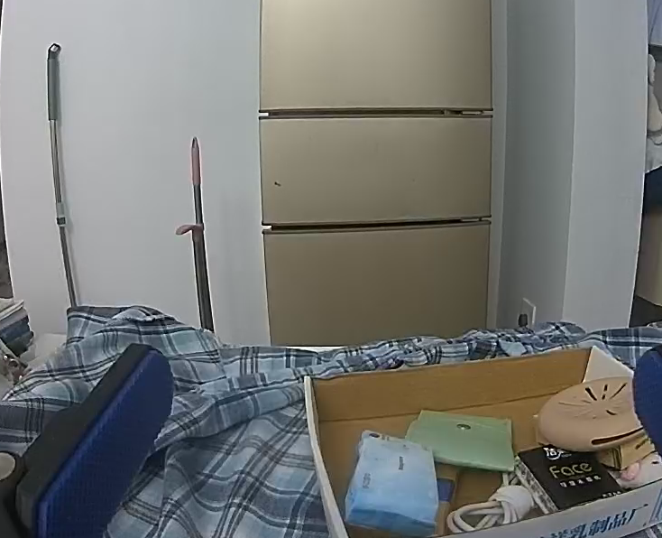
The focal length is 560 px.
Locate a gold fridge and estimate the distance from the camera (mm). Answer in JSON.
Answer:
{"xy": [375, 65], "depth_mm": 1138}

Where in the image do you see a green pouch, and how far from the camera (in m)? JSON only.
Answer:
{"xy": [464, 440], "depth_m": 0.349}

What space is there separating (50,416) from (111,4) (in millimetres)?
1547

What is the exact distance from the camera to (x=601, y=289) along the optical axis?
4.649ft

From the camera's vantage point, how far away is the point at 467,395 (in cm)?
42.3

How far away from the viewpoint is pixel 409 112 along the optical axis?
1.171m

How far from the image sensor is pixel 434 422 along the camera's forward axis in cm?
38.0

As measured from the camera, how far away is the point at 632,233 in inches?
54.21

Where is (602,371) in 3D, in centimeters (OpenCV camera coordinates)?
(21.7, 9.0, 41.0)

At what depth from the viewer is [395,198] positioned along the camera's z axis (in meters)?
1.222

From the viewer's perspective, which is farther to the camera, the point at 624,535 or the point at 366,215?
the point at 366,215

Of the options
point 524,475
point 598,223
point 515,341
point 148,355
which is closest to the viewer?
point 148,355

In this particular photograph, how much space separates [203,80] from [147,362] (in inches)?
64.33

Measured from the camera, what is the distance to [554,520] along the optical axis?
24.1 centimetres

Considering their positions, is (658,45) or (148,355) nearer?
(148,355)

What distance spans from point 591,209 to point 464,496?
1.229m

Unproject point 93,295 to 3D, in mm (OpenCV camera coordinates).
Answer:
(-798, 109, 1745)

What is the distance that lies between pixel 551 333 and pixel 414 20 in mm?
847

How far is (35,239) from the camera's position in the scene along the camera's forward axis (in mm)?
1679

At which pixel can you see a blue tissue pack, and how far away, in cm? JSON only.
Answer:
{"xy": [390, 485], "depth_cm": 26.0}
